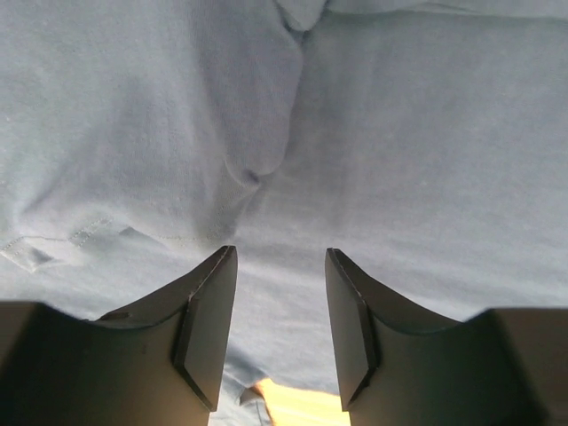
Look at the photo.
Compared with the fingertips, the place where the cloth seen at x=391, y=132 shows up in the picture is higher.
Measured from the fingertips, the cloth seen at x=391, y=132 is 7 centimeters away.
